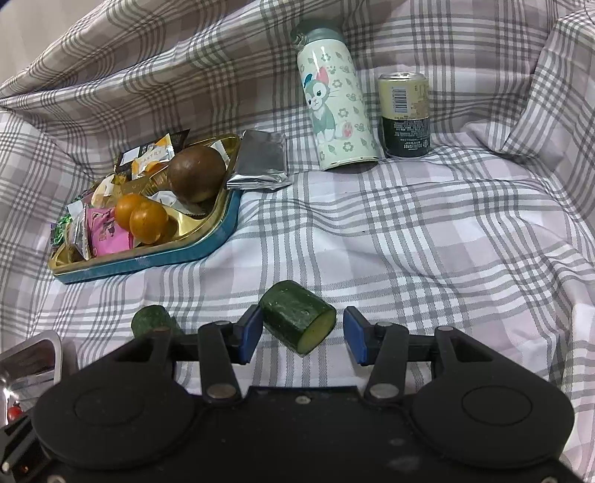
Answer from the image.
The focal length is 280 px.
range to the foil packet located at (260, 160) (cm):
29
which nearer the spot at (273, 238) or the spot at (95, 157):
spot at (273, 238)
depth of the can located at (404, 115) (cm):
25
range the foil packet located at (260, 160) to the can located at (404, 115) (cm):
16
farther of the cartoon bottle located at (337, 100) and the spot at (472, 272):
cartoon bottle located at (337, 100)
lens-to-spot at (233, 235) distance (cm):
24
